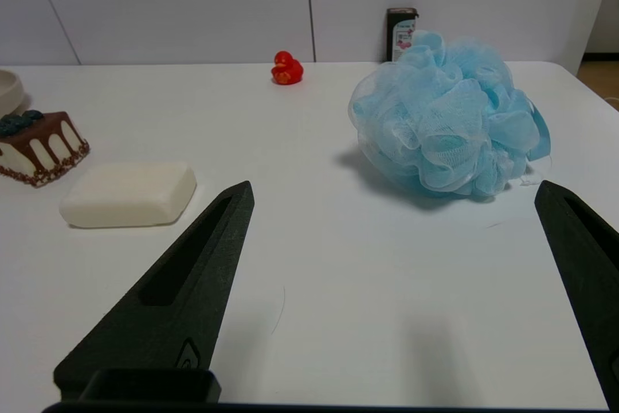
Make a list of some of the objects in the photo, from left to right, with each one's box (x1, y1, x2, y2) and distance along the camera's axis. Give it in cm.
1. white soap bar: [60, 162, 197, 228], 27.7 cm
2. red rubber duck: [271, 50, 304, 85], 50.0 cm
3. blue mesh bath sponge: [348, 30, 550, 196], 24.2 cm

